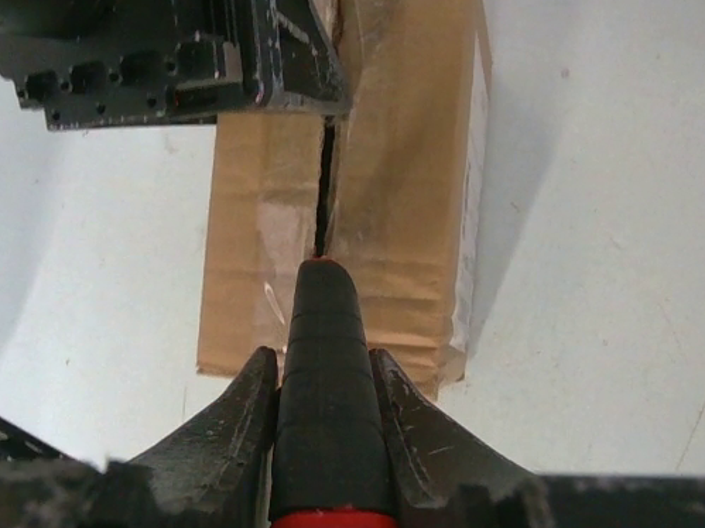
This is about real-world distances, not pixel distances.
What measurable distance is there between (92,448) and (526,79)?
33.9 cm

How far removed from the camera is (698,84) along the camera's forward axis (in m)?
0.328

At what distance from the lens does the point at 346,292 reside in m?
0.145

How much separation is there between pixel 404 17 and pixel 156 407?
263 millimetres

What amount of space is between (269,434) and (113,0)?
11.5 cm

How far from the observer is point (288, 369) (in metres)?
0.116

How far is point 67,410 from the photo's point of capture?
375 mm

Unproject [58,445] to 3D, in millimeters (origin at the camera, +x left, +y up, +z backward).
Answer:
(188, -116, -374)

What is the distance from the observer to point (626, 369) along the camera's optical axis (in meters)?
0.319

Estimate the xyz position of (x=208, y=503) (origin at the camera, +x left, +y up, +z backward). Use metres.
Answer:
(0.015, -0.025, -0.063)

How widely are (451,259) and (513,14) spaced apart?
19.4cm

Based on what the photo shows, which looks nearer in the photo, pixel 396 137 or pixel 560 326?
pixel 396 137

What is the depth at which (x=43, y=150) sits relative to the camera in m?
0.397

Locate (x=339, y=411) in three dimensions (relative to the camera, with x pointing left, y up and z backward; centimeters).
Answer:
(0.2, -2.5, -10.0)

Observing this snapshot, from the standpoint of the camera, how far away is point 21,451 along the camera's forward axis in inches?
14.91

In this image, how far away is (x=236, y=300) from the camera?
0.232 m

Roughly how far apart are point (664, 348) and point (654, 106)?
127 mm

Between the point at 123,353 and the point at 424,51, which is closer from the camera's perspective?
the point at 424,51

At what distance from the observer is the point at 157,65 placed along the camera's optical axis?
0.512 ft

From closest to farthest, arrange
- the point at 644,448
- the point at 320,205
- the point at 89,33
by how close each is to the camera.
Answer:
the point at 89,33, the point at 320,205, the point at 644,448

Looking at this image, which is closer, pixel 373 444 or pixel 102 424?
pixel 373 444

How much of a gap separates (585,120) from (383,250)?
0.575 ft

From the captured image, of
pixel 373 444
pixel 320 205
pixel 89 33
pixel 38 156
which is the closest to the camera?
pixel 373 444
